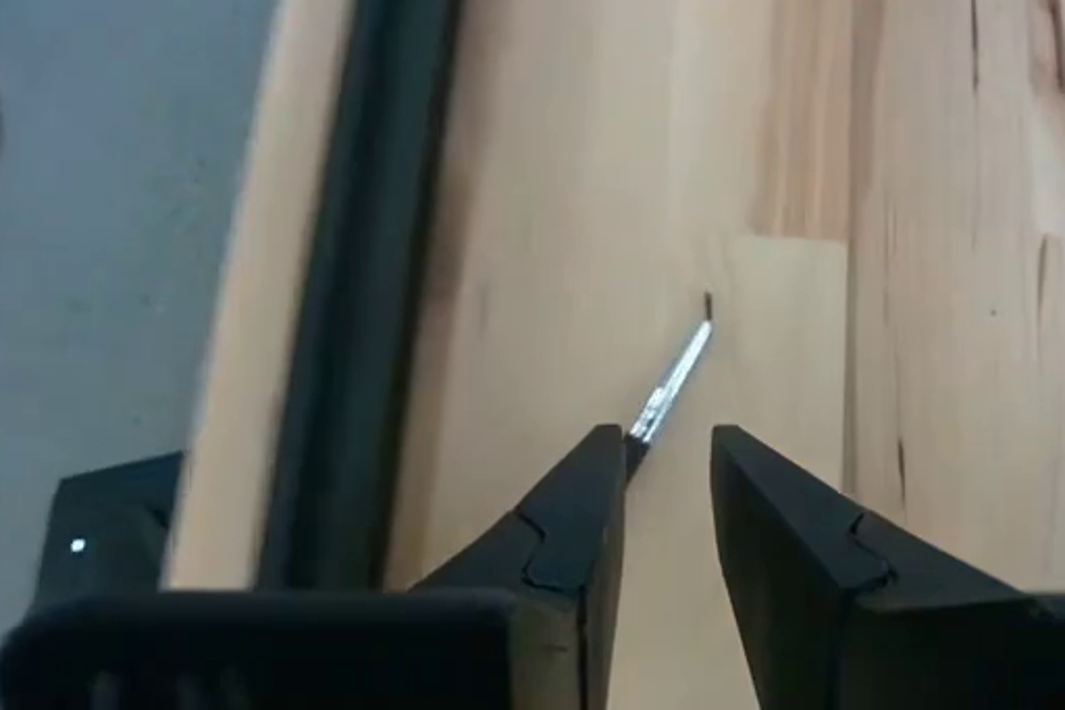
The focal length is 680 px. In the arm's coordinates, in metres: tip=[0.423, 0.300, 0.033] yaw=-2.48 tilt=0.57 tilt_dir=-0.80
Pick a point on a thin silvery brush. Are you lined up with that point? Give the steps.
Thin silvery brush: at (668, 386)
Spot straight below the gripper: (669, 466)
Gap right in the picture ≈ 0.001 m
Gap up in the picture ≈ 0.017 m
Picture right, in the arm's axes = (cos(yaw), sin(yaw)) = (cos(-2.48), sin(-2.48)) = (-0.789, -0.614)
Picture up, in the arm's axes = (-sin(yaw), cos(yaw)) = (0.614, -0.789)
Move = gap right × picture right + gap up × picture up = 0.001 × (-0.789, -0.614) + 0.017 × (0.614, -0.789) = (0.010, -0.014) m
New position = tip + move = (0.423, 0.300) + (0.010, -0.014) = (0.433, 0.286) m
Length of the move = √(0.010² + (-0.014)²) = 0.017 m
Lined up (within 0.02 m)? 0.017 < 0.02, so yes
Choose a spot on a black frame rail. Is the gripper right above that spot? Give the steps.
Black frame rail: at (367, 273)
Spot straight below the gripper: (669, 466)
Gap right in the picture ≈ -0.061 m
Gap up in the picture ≈ 0.039 m
Picture right, in the arm's axes = (cos(yaw), sin(yaw)) = (cos(-2.48), sin(-2.48)) = (-0.789, -0.614)
Picture up, in the arm's axes = (-sin(yaw), cos(yaw)) = (0.614, -0.789)
Move = gap right × picture right + gap up × picture up = -0.061 × (-0.789, -0.614) + 0.039 × (0.614, -0.789) = (0.072, 0.007) m
New position = tip + move = (0.423, 0.300) + (0.072, 0.007) = (0.495, 0.307) m
Length of the move = √(0.072² + 0.007²) = 0.072 m
Lined up (within 0.02 m)? 0.072 ≥ 0.02, so no
